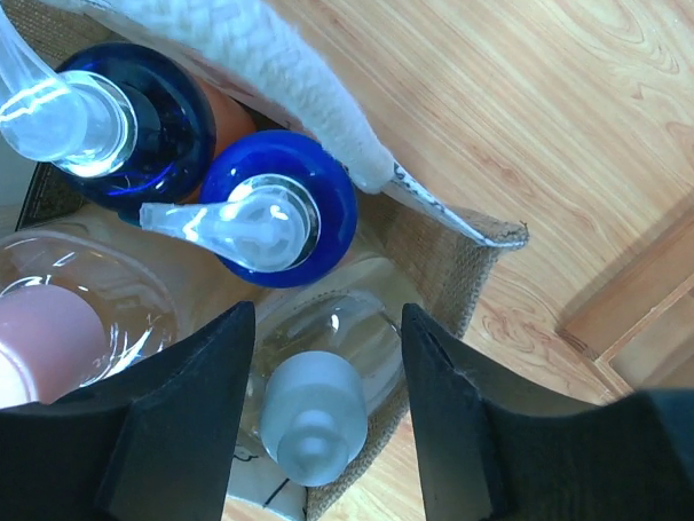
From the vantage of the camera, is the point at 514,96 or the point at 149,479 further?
the point at 514,96

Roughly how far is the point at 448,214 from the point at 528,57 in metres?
0.20

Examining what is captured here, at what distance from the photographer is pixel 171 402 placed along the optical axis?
0.264 ft

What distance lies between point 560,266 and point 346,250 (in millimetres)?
209

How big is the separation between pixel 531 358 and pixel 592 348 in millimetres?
50

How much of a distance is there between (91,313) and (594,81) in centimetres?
30.7

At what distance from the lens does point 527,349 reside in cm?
32.0

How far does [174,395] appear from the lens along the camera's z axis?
8.2 centimetres

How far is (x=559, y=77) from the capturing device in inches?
10.98

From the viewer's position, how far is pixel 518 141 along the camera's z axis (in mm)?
287

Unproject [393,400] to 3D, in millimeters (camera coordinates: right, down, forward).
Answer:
(16, 47, 151)

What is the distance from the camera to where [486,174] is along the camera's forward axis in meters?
0.29

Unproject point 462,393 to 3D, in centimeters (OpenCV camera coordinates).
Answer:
(2.0, 2.3, 7.6)

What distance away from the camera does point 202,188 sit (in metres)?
0.15

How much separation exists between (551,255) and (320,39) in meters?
0.21

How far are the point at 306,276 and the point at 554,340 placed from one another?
0.24 meters

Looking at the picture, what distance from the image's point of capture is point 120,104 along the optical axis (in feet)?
0.38

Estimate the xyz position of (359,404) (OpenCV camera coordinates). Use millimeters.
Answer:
(3, 40, 125)

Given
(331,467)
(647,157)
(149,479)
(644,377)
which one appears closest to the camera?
(149,479)

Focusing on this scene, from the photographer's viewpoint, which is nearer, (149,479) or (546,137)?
(149,479)

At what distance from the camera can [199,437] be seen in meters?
0.10

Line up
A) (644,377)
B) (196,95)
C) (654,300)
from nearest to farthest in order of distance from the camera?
(196,95)
(654,300)
(644,377)

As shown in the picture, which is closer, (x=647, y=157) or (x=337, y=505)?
(x=647, y=157)
